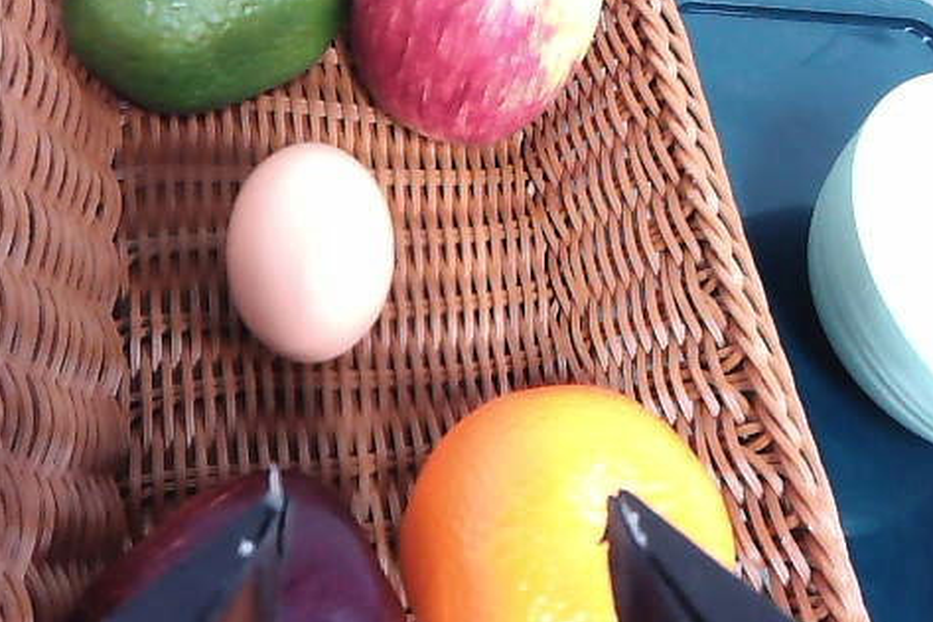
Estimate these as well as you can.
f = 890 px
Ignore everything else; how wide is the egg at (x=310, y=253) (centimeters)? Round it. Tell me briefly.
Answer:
roughly 4 cm
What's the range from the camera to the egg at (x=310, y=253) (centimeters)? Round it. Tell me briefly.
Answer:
Approximately 22 cm.
